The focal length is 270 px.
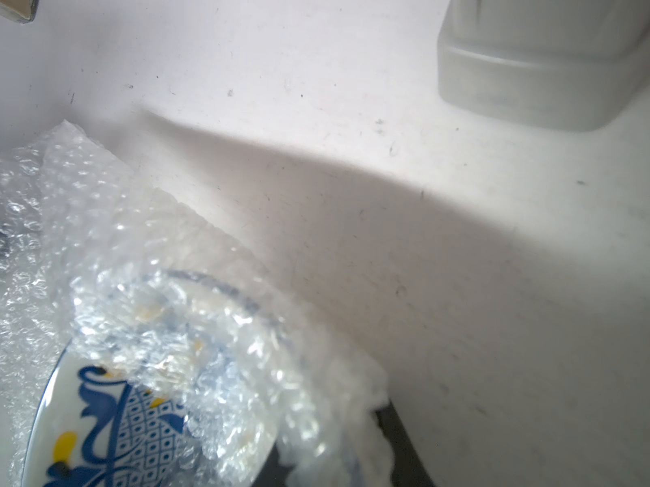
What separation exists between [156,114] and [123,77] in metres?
0.06

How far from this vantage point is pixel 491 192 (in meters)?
0.08

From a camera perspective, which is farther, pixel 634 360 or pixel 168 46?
pixel 168 46

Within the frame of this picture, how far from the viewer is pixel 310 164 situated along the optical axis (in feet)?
0.39

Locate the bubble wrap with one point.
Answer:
(59, 253)

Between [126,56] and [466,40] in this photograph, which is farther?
[126,56]

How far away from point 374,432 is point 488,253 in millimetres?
59

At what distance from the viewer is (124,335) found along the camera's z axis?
0.10 meters

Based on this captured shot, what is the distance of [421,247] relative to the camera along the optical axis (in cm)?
9.4

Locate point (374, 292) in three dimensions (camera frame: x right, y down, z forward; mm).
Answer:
(19, 17, 101)

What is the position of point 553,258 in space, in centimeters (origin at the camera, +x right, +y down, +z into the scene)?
(6.7, 0.4, 7.6)

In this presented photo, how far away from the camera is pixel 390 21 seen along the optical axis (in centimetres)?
10.5

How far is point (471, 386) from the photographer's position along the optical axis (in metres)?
0.09

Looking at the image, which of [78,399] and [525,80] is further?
[78,399]

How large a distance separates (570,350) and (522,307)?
0.01 meters

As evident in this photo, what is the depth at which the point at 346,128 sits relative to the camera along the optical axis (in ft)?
0.36

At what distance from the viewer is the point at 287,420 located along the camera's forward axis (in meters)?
0.07

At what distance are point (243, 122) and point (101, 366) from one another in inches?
4.39
